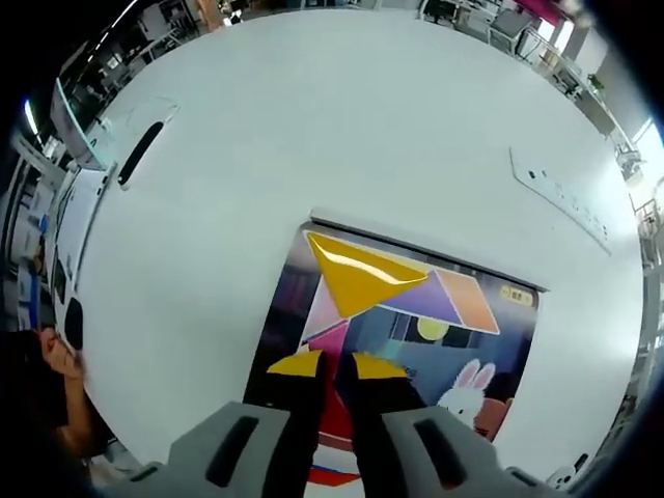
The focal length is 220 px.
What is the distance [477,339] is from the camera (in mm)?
122

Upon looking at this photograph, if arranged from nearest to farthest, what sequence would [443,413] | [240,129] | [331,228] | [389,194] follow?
[443,413] → [331,228] → [389,194] → [240,129]

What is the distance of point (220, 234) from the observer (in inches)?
6.76

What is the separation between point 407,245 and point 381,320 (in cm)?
6.2

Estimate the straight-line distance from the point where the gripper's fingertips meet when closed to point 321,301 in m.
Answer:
0.03

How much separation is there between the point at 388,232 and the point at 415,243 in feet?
0.07

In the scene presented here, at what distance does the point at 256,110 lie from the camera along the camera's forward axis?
209 mm

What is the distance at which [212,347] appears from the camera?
14.9 cm

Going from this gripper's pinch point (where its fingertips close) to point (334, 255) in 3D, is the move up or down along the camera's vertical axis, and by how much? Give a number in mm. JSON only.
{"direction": "up", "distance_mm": 52}

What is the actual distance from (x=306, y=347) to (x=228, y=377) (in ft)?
0.27

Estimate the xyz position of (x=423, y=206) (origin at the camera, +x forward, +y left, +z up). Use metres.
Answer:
(0.168, -0.072, 0.036)

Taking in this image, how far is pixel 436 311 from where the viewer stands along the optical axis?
0.421 ft

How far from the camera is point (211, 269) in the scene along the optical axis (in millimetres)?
165

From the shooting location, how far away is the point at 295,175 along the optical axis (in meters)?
0.18

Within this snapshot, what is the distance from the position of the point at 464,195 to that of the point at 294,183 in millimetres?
151

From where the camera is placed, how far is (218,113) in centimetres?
21.5

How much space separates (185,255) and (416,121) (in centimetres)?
26.6

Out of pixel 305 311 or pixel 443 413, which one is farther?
pixel 305 311

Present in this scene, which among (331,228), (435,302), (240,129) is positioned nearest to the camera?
(435,302)

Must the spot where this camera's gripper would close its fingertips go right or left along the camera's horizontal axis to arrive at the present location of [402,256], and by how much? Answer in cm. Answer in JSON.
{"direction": "right", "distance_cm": 3.2}

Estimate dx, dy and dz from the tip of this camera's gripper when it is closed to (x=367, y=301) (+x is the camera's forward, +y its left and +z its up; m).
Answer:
(0.004, -0.008, 0.024)

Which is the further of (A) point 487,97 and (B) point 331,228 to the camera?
(A) point 487,97

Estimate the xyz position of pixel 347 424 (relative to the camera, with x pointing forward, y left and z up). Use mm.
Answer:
(110, -7, -114)

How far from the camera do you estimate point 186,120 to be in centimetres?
22.2

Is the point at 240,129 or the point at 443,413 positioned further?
the point at 240,129

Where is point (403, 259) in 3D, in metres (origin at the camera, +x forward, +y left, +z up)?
(0.140, -0.044, -0.006)

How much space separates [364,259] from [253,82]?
29.3 cm
